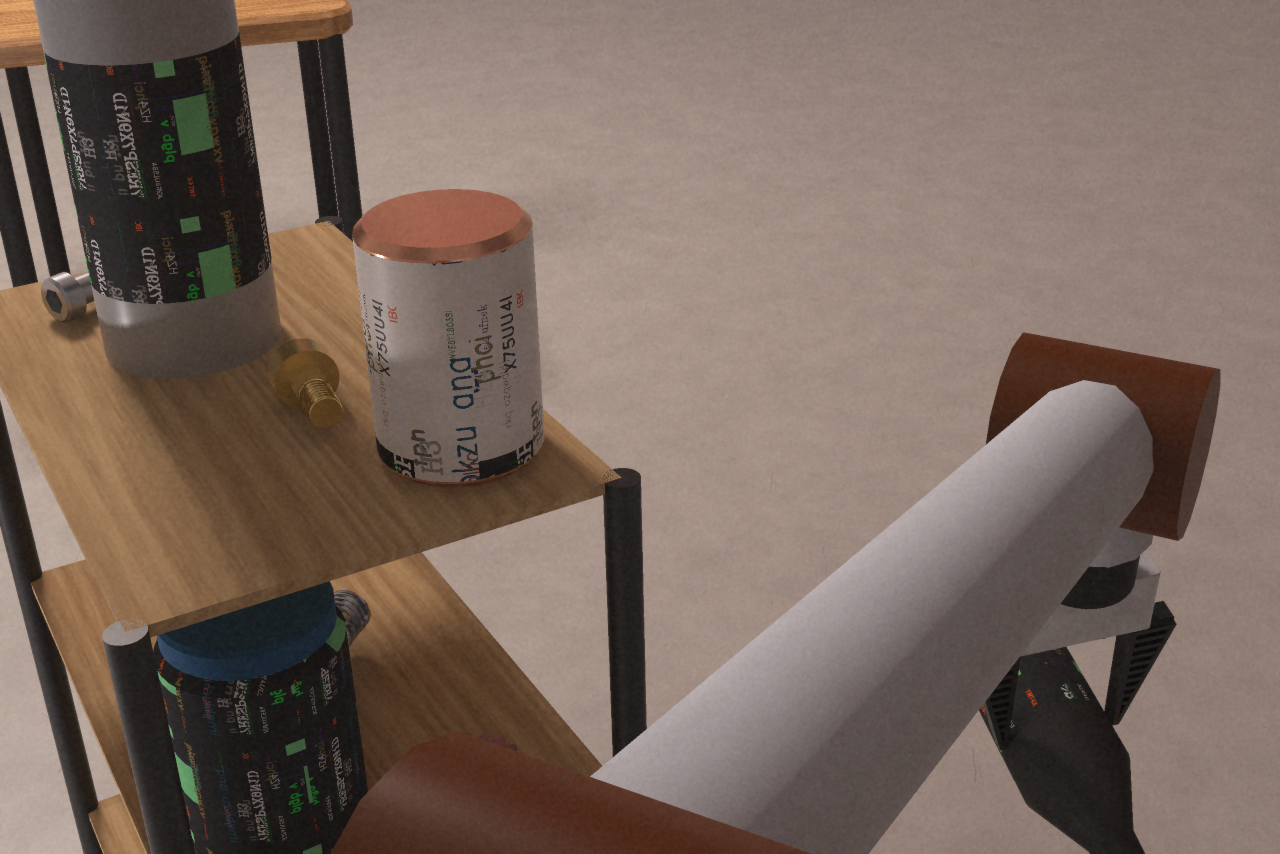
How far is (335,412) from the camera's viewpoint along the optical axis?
70.4 centimetres

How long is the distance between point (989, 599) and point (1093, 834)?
473 mm

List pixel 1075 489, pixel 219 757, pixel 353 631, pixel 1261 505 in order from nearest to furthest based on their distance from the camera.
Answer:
pixel 219 757, pixel 1075 489, pixel 353 631, pixel 1261 505

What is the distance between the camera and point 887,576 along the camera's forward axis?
0.587m

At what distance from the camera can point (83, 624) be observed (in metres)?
0.903

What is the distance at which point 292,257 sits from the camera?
90.2 cm

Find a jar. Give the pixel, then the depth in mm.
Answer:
[265,725], 677 mm

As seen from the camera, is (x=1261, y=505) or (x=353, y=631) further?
(x=1261, y=505)

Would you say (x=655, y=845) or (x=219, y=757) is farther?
(x=219, y=757)

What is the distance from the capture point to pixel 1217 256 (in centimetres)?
227.5

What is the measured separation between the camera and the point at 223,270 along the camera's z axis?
0.755 metres

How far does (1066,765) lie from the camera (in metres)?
1.029

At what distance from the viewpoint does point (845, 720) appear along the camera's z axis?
0.492 meters

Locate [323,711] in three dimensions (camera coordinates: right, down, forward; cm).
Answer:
(-13.9, 12.5, 69.3)

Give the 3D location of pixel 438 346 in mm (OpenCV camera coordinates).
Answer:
(-81, -33, 637)

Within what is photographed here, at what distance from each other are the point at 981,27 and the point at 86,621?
9.438ft

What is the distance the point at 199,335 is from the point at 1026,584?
15.91 inches

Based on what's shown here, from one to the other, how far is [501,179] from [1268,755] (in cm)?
164.6
